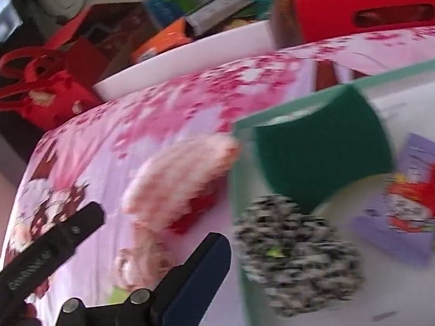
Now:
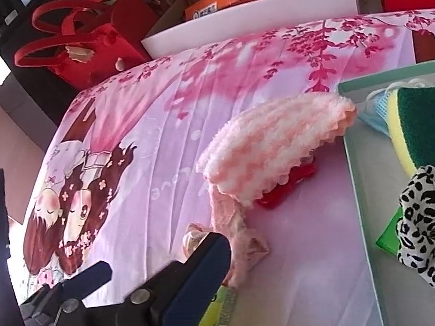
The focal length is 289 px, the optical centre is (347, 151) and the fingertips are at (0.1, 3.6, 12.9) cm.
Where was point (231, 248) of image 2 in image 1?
[141, 268]
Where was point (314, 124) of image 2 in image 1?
[204, 162]
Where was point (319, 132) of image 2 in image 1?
[208, 168]
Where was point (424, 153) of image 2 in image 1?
[277, 183]
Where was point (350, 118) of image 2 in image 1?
[236, 154]
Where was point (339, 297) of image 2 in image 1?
[229, 308]
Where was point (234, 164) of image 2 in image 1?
[145, 199]
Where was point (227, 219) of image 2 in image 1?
[140, 244]
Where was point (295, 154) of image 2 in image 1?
[189, 188]
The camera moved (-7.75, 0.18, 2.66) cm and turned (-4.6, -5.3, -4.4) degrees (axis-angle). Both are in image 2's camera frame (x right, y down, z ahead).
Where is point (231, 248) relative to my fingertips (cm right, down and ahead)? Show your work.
Same point in image 1: (141, 268)
Lens distortion: too large to triangulate
Depth by eye ≈ 17.8 cm
Right of the camera ≈ -7.9 cm
Down from the camera ≈ 6.6 cm
Offset = (right, down, depth) - fingertips = (-7.9, 6.6, 17.8) - (0.1, 3.6, 12.9) = (-8.0, 3.0, 4.9) cm
Would closing now pinch that exact spot? no
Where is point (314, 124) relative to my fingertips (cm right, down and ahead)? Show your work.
Same point in image 1: (204, 162)
Lens distortion: too large to triangulate
Depth by eye ≈ 21.1 cm
Right of the camera = (x - centre x) · depth / focal length = (314 - 347) · 21.1 / 289 = -2.4 cm
Down from the camera = (y - centre y) · depth / focal length = (124 - 151) · 21.1 / 289 = -2.0 cm
Offset = (right, down, depth) - fingertips = (-2.4, -2.0, 21.1) - (0.1, 3.6, 12.9) = (-2.5, -5.6, 8.2) cm
Would closing now pinch that exact spot? no
